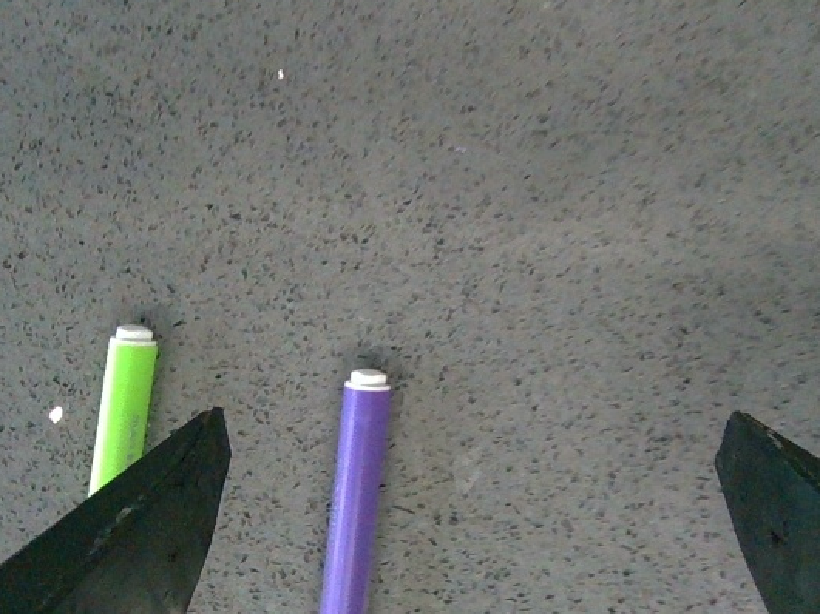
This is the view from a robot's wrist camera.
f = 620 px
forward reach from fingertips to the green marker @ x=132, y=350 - 92 mm
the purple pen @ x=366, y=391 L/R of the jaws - Left
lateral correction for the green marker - Left
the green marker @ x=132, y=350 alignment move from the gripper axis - Left: 102 mm and down: 46 mm
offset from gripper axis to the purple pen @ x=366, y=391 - Left: 23 mm and down: 54 mm
